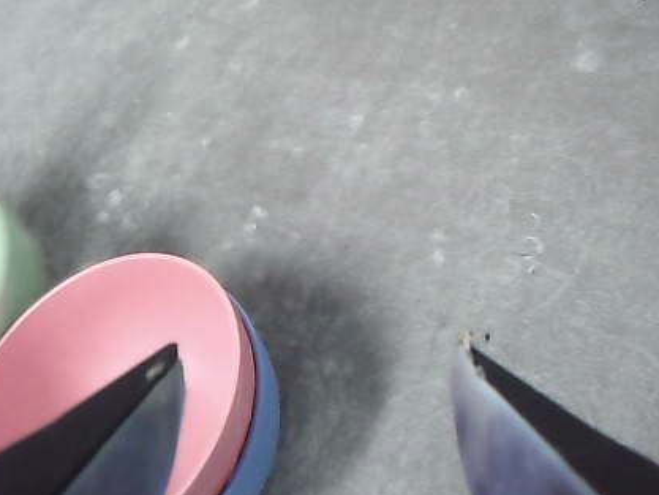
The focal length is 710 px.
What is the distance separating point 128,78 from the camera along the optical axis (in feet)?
1.889

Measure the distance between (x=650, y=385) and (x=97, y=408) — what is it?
0.955 feet

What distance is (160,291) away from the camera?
0.360 meters

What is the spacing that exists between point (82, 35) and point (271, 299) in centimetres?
35.3

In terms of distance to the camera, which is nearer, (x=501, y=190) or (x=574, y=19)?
(x=501, y=190)

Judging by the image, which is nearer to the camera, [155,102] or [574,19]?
[574,19]

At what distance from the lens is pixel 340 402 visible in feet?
1.240

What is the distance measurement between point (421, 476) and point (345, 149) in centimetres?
20.9

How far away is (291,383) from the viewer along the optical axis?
1.289ft

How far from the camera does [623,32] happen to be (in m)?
0.426

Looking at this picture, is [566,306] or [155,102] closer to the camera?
[566,306]

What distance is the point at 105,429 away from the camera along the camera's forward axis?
3.75 inches

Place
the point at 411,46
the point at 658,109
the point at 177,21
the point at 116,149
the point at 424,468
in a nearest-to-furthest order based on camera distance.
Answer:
the point at 424,468, the point at 658,109, the point at 411,46, the point at 116,149, the point at 177,21

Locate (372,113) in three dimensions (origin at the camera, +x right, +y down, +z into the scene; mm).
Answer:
(28, -89, 466)

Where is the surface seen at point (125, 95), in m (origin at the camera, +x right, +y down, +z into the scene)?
(-0.163, -0.122, 0.565)

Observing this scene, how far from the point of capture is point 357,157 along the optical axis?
452mm

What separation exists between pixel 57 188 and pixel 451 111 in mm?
301

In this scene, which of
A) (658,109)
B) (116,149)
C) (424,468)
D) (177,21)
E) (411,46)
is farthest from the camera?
(177,21)

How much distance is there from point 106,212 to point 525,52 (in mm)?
305

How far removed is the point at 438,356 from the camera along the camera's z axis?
371mm

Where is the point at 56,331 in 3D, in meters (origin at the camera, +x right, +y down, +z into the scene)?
(-0.140, 0.043, 0.367)

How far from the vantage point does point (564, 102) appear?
16.45 inches

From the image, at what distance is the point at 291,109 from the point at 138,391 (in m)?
0.404
